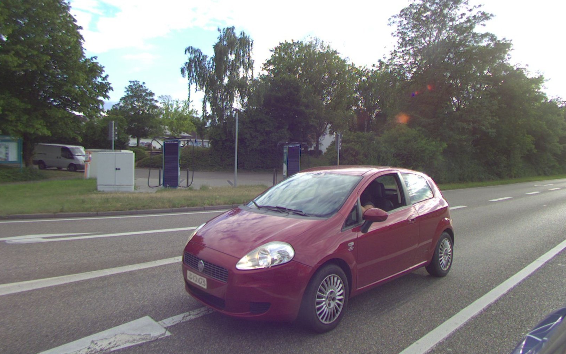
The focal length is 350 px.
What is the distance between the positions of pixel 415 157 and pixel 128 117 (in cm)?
3311

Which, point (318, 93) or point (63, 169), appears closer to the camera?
point (63, 169)

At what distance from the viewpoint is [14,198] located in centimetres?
1089

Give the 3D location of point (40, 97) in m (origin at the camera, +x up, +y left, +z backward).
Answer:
(5.10, 16.12, -21.93)

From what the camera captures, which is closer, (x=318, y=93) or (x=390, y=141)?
(x=390, y=141)

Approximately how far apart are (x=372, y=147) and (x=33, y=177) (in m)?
21.4

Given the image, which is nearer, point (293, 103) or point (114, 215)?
point (114, 215)

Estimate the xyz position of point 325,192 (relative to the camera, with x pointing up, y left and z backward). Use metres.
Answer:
(-0.20, -0.59, -4.97)

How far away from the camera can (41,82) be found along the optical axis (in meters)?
17.8

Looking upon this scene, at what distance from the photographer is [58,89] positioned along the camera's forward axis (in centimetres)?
1880

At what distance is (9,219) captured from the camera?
8052mm

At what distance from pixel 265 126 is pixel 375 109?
25.6 meters

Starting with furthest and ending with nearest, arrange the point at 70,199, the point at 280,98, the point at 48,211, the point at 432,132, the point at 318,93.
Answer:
the point at 318,93, the point at 280,98, the point at 432,132, the point at 70,199, the point at 48,211

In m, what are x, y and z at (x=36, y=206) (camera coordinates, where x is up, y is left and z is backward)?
(-0.80, 6.88, -9.31)

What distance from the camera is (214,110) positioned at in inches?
1333

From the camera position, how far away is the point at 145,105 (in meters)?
43.6

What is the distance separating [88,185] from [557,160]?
7431cm

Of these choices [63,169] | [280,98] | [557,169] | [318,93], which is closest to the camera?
[63,169]

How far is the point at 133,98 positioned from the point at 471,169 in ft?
130

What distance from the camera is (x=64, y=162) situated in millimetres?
25671

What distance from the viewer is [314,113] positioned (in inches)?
1437

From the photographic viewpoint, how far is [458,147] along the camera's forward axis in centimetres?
3472

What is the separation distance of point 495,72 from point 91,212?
1556 inches
